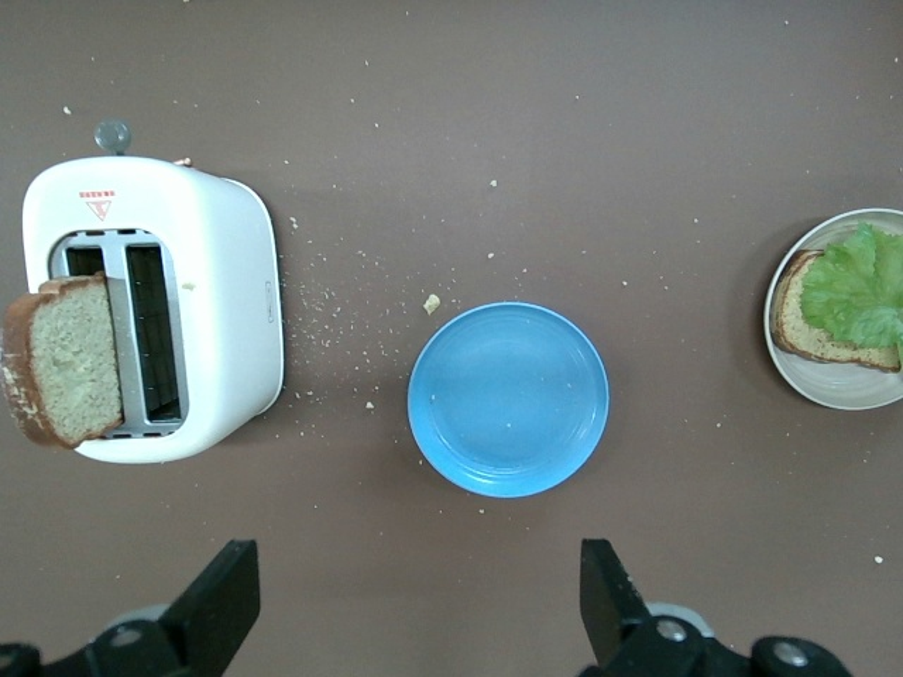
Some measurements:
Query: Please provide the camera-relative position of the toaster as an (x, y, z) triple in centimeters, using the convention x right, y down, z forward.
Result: (-19.0, -7.3, 37.4)
